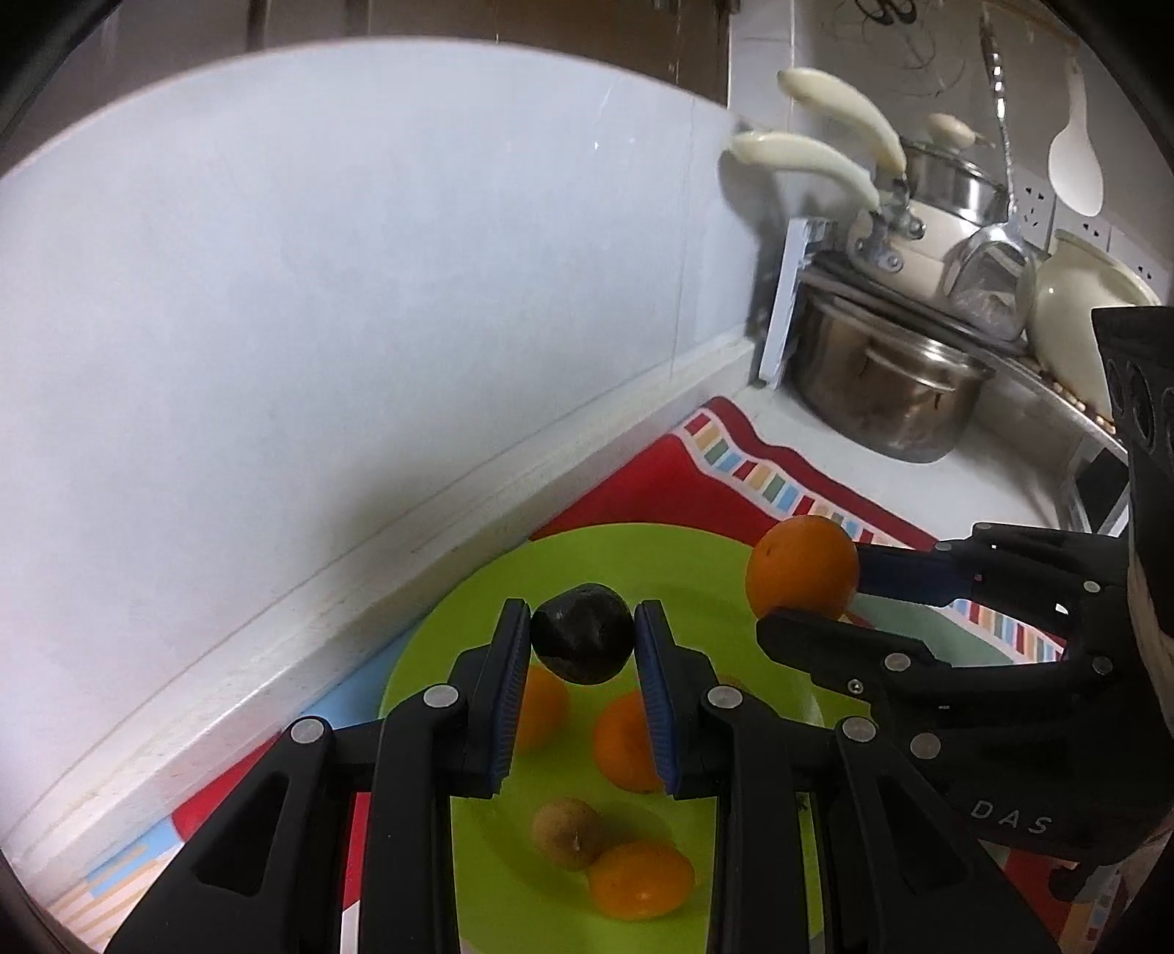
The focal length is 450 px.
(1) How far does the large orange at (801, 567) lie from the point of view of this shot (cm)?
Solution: 12 centimetres
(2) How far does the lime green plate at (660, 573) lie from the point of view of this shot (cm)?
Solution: 22 centimetres
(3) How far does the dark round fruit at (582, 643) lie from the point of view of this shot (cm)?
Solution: 11 centimetres
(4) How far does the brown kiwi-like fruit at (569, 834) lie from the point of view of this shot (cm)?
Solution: 12 centimetres
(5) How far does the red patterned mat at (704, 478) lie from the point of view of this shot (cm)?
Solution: 28 centimetres
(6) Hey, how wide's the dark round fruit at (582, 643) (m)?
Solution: 0.03 metres
